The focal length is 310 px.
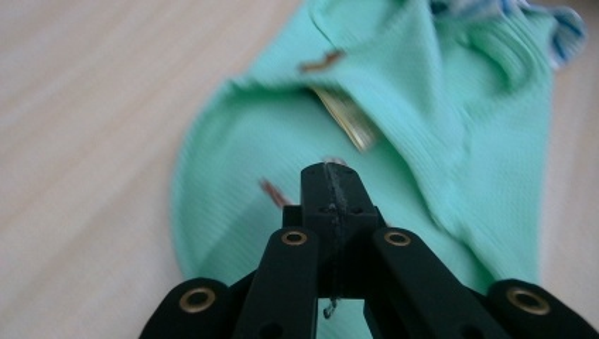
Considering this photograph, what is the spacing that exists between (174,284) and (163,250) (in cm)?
1.5

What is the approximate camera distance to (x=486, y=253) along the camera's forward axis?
139 millimetres

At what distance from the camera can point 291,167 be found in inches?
5.92

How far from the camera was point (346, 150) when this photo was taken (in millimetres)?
156

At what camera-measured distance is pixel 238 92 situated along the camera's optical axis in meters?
0.165

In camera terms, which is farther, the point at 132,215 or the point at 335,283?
the point at 132,215

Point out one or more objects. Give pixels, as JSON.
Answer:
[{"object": "green cloth", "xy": [438, 141]}]

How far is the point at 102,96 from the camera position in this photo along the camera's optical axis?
160 mm

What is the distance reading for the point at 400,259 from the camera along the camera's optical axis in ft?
0.207

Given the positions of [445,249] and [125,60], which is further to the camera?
[125,60]

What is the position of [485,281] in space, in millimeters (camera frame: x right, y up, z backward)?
(83, -50, -134)

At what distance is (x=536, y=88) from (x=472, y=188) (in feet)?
0.263

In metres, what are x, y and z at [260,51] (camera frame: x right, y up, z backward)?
(-0.022, 0.068, -0.178)

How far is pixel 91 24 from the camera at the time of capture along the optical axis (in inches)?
7.04

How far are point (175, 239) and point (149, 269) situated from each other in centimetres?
1.6

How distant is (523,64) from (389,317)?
0.186 meters

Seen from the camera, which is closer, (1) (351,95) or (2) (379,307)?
(2) (379,307)

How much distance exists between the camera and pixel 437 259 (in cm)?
6.3
